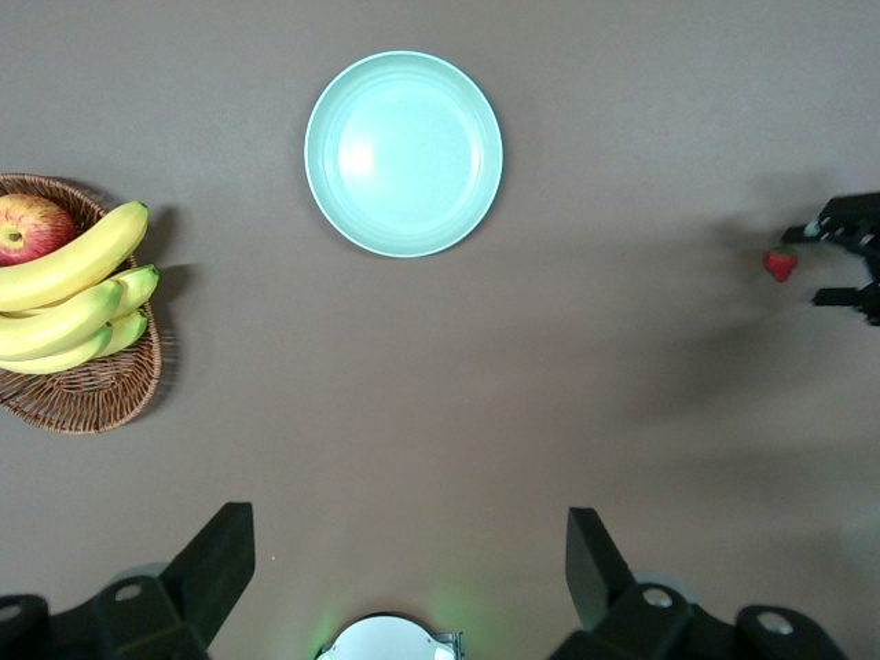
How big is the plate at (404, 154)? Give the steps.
Actual size ~ 19.9 cm
Edges: (403, 51), (403, 256)
Size in pixels = 256 - 51 = 205 px
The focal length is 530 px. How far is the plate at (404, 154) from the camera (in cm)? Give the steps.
Distance from the camera = focal length * actual size / size in pixels = 530 * 19.9 / 205 = 51.4 cm
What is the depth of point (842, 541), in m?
0.706
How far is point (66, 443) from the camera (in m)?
0.626
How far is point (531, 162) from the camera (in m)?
0.565
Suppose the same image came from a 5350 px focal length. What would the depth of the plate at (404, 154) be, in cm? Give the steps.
Distance from the camera = focal length * actual size / size in pixels = 5350 * 19.9 / 205 = 519.3 cm
